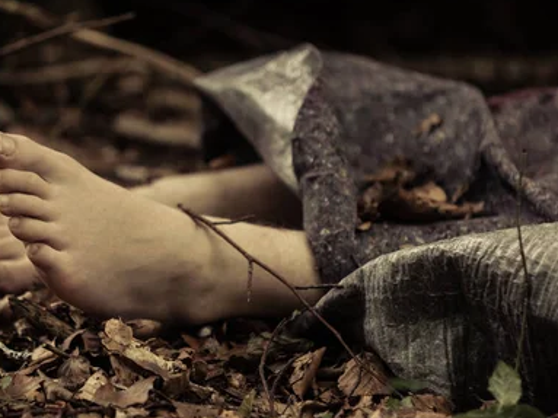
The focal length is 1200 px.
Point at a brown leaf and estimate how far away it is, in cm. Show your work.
Pixel: (426, 204)
Edge pixels: (380, 204), (482, 207)
Apparent size = √((482 − 380)² + (207 − 204)²) = 102 px
True size ≈ 9.3 cm
Depth = focal length × true size ÷ apparent size = 1200 × 9.3 ÷ 102 = 109.4 cm
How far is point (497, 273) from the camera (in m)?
0.901
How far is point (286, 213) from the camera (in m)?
1.255
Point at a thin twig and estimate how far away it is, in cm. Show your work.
Pixel: (523, 270)
Edge pixels: (517, 372), (523, 150)
Apparent size = √((523 − 517)² + (372 − 150)²) = 222 px
True size ≈ 16.2 cm
Depth = focal length × true size ÷ apparent size = 1200 × 16.2 ÷ 222 = 87.6 cm
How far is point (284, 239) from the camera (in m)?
1.061
